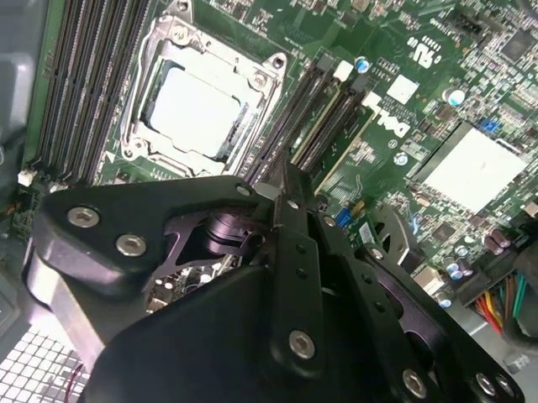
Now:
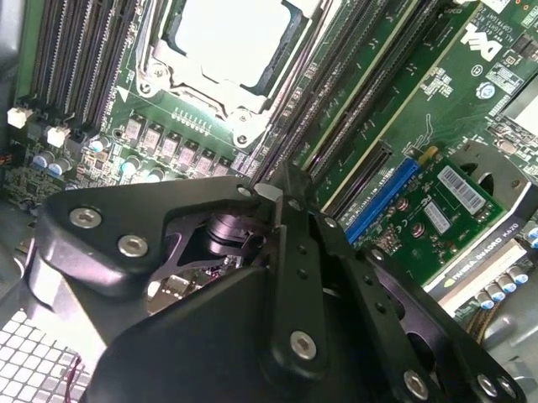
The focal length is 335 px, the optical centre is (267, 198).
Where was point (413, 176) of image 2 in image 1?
[345, 225]
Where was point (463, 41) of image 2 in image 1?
[379, 123]
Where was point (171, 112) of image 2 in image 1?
[149, 172]
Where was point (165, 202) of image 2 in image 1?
on the gripper
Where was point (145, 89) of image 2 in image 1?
[128, 153]
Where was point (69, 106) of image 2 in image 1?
[67, 165]
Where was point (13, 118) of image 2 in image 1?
[22, 179]
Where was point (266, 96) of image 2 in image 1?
[225, 163]
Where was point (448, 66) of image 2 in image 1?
[370, 140]
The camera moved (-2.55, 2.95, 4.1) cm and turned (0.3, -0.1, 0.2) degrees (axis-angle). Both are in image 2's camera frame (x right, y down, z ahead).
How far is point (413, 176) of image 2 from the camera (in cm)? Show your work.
Match in image 1: (345, 225)
Lens distortion: small
Corrected for the turn = (345, 225) rotated by (-0.3, 0.1, -0.2) degrees = (346, 227)
Disparity in x = 346 - 413 = -67 px
Pixels from centre = 346 - 267 = 79 px
Depth = (focal length * move right - pixels from centre * move ahead) / disparity = (335 * (-2.55) - 79 * 4.1) / (-67) = (-854.25 - 323.9) / (-67) = -1178.15 / (-67) = 17.6 cm
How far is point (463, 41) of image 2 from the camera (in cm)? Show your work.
Match in image 1: (379, 123)
Lens distortion: small
Corrected for the turn = (379, 123) rotated by (-0.3, 0.1, -0.2) degrees = (379, 124)
Disparity in x = 379 - 463 = -84 px
Pixels from centre = 379 - 267 = 112 px
Depth = (focal length * move right - pixels from centre * move ahead) / disparity = (335 * (-2.55) - 112 * 4.1) / (-84) = (-854.25 - 459.2) / (-84) = -1313.45 / (-84) = 15.6 cm
